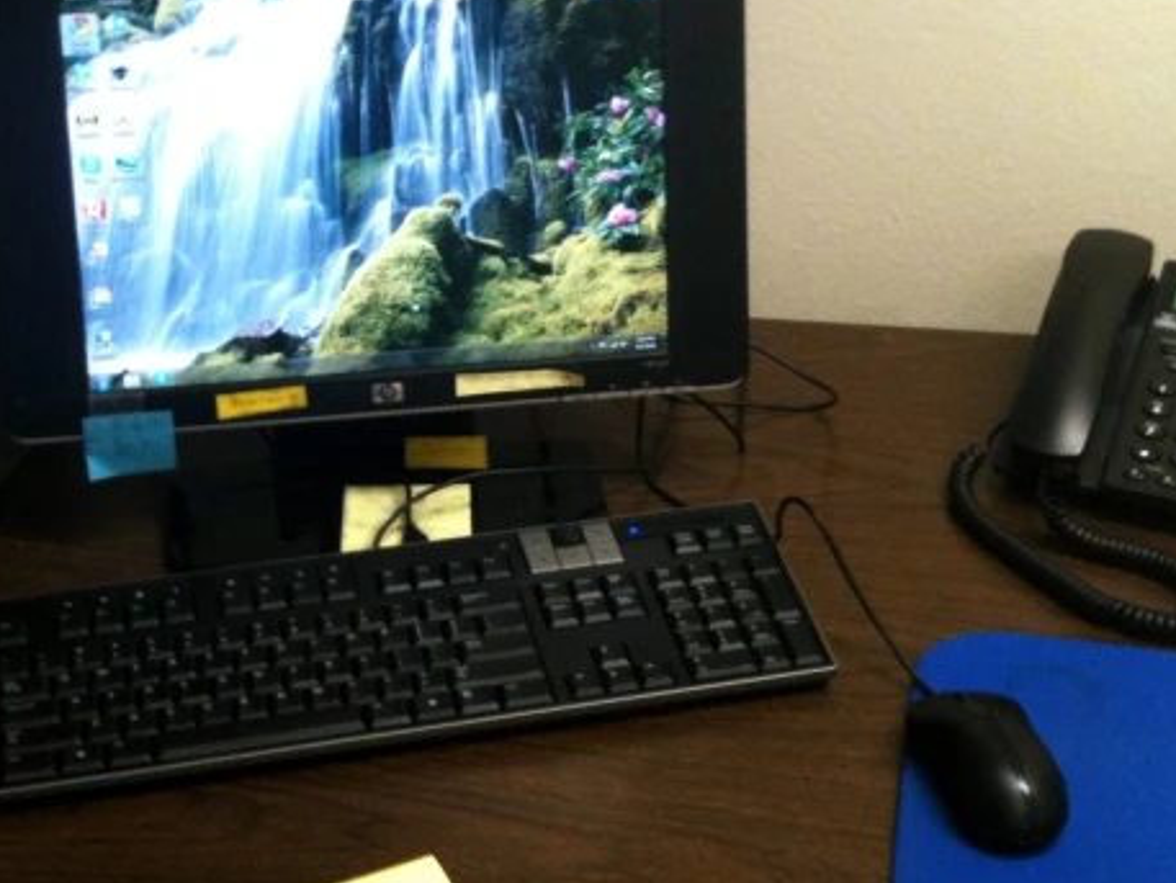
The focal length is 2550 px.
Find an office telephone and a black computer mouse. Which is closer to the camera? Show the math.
Office telephone: pixel (1174, 420), depth ≈ 139.9 cm
Black computer mouse: pixel (989, 771), depth ≈ 118.0 cm
Depths: 118.0 < 139.9
Closer: black computer mouse
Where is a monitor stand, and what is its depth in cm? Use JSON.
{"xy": [361, 454], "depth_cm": 143.0}
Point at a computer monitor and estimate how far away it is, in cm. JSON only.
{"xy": [353, 130], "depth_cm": 132.5}
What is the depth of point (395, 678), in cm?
124.0
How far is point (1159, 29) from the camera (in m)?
1.518
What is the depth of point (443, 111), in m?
1.331
